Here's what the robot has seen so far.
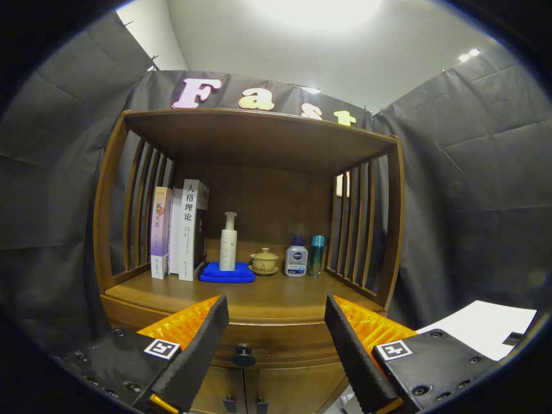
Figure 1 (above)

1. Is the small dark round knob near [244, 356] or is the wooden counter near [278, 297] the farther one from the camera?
The wooden counter
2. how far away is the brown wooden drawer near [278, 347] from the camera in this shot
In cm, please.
Approximately 26.5 centimetres
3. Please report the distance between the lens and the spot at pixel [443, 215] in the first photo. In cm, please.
Approximately 75.2 centimetres
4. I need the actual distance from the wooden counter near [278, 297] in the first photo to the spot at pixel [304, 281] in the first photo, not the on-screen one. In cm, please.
Approximately 13.4 centimetres
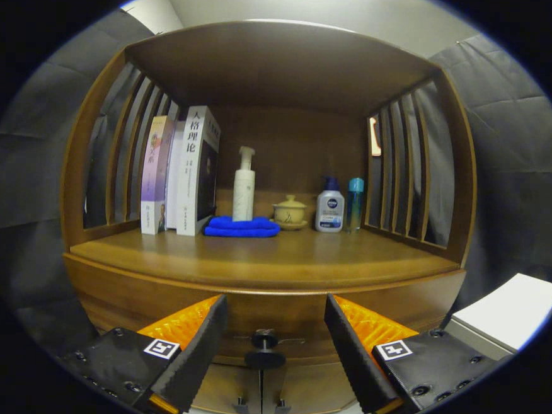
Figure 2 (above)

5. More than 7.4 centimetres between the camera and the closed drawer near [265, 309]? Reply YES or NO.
YES
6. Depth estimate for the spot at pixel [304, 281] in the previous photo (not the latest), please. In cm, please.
Approximately 50.0 centimetres
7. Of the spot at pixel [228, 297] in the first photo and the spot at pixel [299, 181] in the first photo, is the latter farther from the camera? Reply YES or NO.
YES
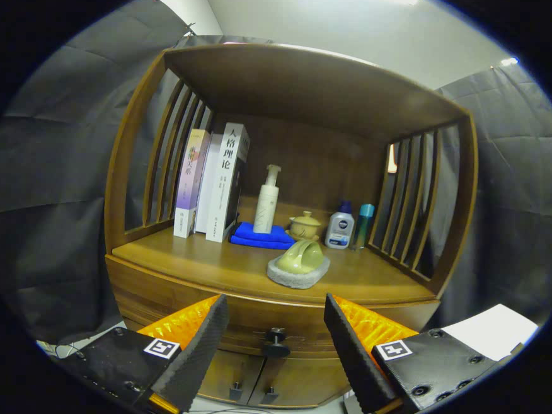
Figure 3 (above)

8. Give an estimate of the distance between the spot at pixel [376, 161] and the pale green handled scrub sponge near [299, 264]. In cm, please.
Approximately 47.2 centimetres
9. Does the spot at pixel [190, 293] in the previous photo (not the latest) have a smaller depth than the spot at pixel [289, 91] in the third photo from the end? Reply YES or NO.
YES
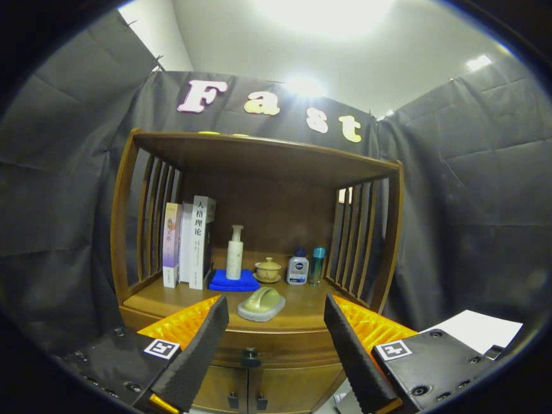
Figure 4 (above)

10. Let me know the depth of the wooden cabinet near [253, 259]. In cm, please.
Approximately 65.7 centimetres
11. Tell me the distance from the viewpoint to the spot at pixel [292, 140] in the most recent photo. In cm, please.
Approximately 123.7 centimetres
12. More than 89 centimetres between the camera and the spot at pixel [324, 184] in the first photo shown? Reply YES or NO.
NO
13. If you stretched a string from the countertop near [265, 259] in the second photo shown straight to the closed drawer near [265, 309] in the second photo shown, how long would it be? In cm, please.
Approximately 8.5 centimetres
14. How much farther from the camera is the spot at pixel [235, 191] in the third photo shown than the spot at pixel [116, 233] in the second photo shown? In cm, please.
19.5 centimetres
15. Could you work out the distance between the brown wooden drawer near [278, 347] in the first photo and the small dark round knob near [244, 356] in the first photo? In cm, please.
Approximately 6.4 centimetres
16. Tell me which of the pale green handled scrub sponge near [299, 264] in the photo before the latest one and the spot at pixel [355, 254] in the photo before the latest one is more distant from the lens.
The spot at pixel [355, 254] in the photo before the latest one
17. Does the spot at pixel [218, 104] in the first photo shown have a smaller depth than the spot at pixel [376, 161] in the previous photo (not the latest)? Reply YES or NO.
NO
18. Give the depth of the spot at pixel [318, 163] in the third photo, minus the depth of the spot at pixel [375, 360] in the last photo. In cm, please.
50.8 centimetres
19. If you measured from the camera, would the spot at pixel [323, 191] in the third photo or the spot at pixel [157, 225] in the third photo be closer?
The spot at pixel [157, 225] in the third photo
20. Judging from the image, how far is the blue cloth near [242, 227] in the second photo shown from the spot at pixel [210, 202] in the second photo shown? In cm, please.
Approximately 13.2 centimetres
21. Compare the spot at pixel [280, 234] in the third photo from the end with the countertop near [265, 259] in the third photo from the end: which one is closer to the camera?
The countertop near [265, 259] in the third photo from the end
